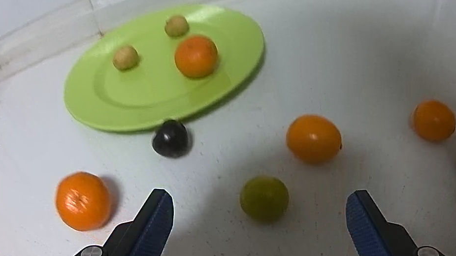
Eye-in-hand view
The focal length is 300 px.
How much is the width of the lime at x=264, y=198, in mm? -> 28 mm.
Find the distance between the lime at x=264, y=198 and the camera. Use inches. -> 6.6 in.
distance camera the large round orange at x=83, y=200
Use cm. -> 16.1 cm.
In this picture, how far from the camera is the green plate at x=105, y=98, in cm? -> 26.6 cm.
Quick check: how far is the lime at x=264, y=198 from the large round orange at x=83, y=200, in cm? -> 11.3 cm.
